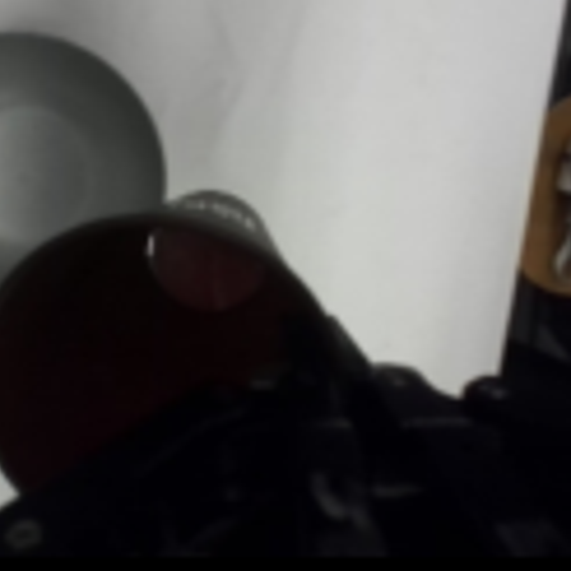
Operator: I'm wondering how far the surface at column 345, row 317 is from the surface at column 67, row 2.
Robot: 13.1 inches or so.
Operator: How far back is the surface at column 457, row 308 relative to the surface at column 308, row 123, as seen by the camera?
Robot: About 4.2 inches further away.
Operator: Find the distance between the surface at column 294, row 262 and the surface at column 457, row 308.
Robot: Estimated: 7.1 inches.
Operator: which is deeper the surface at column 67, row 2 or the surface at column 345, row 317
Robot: The surface at column 345, row 317 is further.
